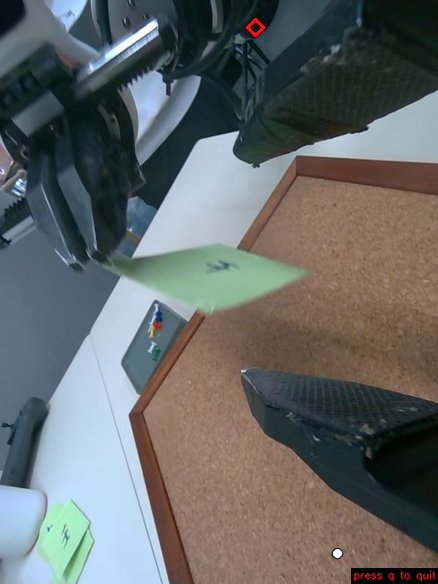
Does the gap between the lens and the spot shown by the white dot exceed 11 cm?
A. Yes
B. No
A.

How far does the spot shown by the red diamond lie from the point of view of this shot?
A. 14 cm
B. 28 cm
B.

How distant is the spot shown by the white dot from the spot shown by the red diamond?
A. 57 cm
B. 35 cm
B.

